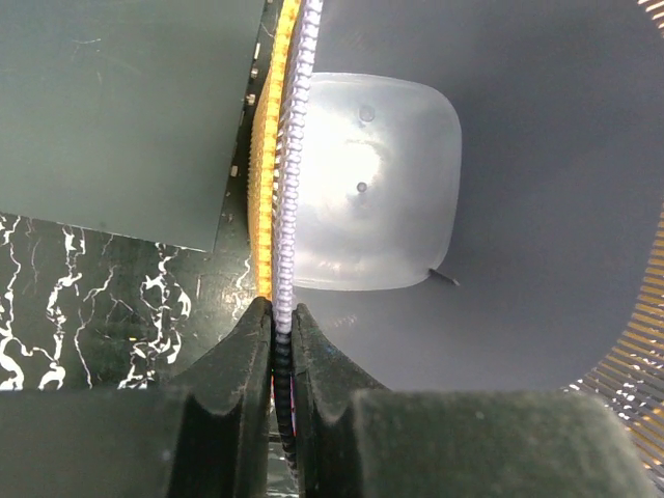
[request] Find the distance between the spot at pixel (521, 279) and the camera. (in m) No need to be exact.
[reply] Roughly 0.34 m.
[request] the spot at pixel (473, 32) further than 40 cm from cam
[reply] No.
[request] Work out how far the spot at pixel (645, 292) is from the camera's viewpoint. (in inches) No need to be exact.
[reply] Roughly 11 in.
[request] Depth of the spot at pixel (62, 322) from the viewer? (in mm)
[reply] Roughly 423 mm.
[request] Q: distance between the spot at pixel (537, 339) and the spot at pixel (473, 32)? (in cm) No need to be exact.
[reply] Roughly 21 cm.
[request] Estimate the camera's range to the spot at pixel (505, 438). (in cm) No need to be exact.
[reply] Roughly 3 cm.
